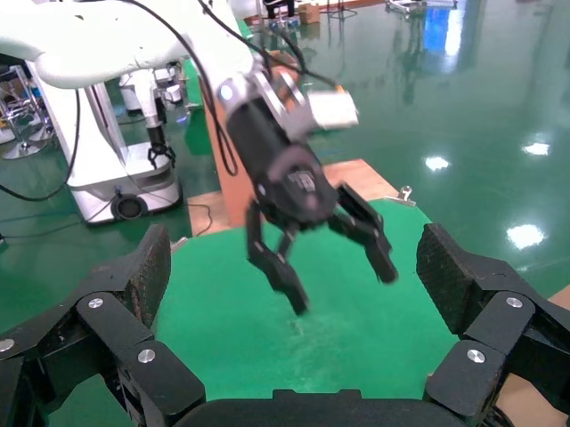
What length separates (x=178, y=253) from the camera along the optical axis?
844 mm

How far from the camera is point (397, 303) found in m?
0.705

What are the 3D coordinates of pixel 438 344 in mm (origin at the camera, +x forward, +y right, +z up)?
(629, 247, -212)

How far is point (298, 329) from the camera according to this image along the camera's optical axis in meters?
0.661

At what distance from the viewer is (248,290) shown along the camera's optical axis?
0.739 meters

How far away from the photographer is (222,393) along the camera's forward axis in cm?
56.0

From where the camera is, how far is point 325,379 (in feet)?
1.901

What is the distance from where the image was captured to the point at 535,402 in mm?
534

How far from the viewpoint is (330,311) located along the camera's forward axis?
0.694 metres

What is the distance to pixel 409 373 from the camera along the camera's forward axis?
1.918 feet
